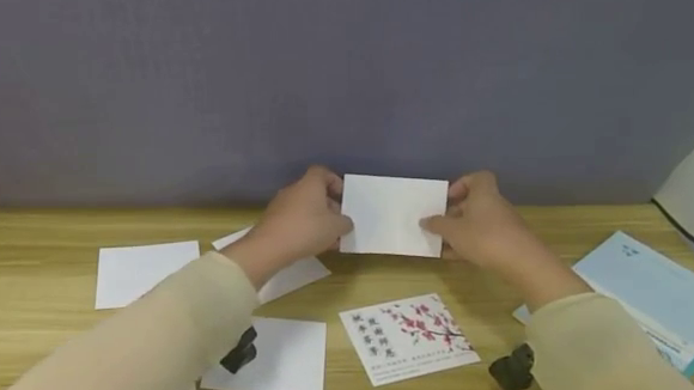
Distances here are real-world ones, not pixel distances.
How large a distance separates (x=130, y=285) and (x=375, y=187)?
281mm

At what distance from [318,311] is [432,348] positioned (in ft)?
0.38

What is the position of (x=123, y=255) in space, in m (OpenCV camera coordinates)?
(-0.245, 0.074, 0.585)

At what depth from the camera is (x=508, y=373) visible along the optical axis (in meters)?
0.48

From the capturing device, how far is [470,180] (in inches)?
23.45

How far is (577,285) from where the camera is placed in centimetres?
45.9

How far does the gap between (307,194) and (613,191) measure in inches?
17.33

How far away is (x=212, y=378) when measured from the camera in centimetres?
48.8

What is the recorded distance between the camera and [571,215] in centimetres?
74.7

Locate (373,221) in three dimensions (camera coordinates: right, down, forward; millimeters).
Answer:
(26, 31, 592)

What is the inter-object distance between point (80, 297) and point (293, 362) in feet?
0.76

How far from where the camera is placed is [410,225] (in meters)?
0.60

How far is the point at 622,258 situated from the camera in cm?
67.5

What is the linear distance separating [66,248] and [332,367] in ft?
1.06

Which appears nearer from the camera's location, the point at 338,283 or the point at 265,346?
the point at 265,346

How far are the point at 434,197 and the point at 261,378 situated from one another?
0.880 ft

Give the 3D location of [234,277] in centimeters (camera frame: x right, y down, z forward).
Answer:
(-8.4, 6.9, 40.6)

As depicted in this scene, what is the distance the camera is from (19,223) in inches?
23.73

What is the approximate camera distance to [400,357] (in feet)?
1.77
